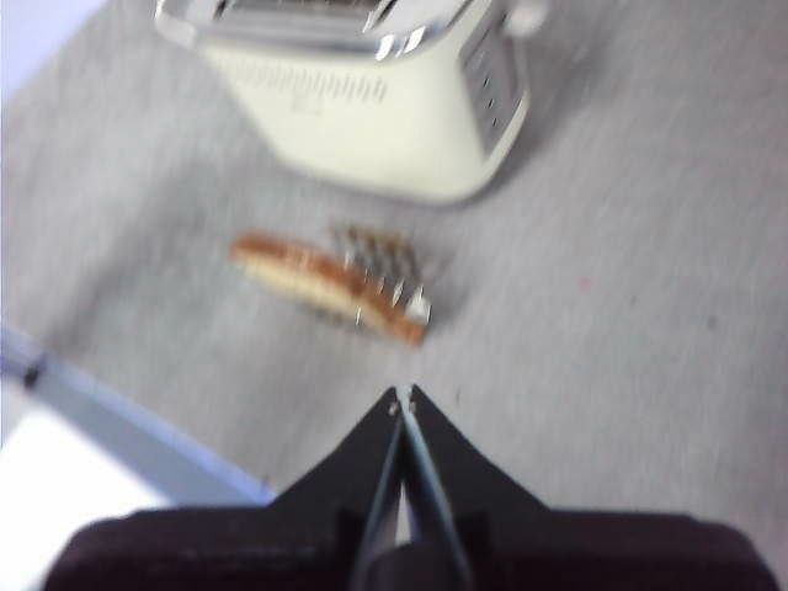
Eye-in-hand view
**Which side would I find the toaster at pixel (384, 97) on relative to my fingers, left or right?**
left

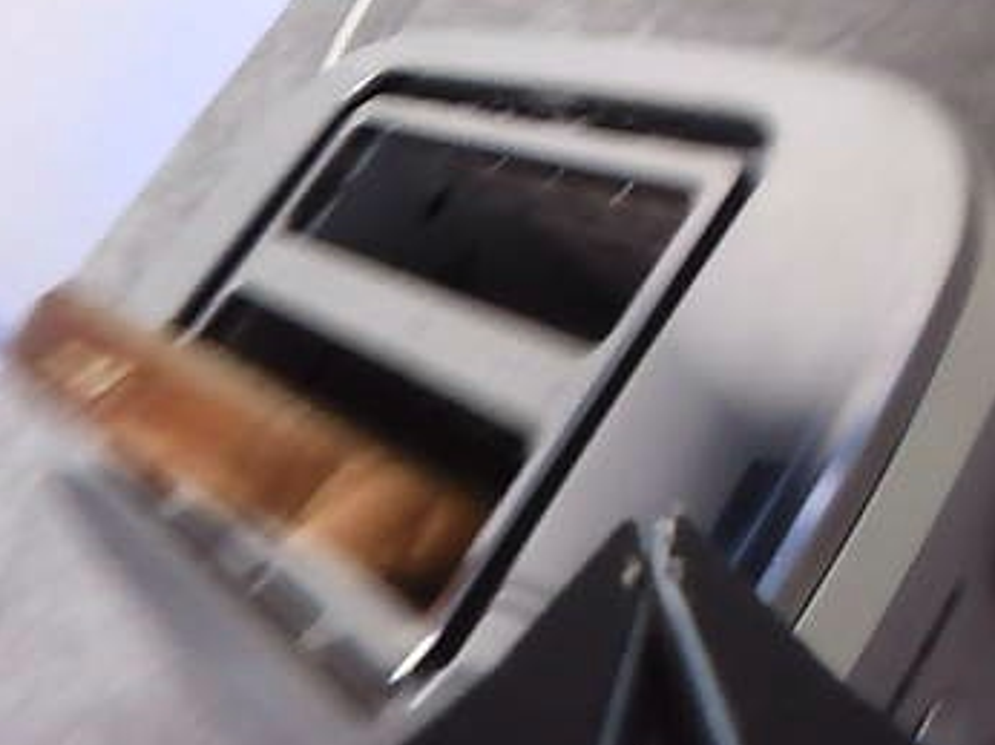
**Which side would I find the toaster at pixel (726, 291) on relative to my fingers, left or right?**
right

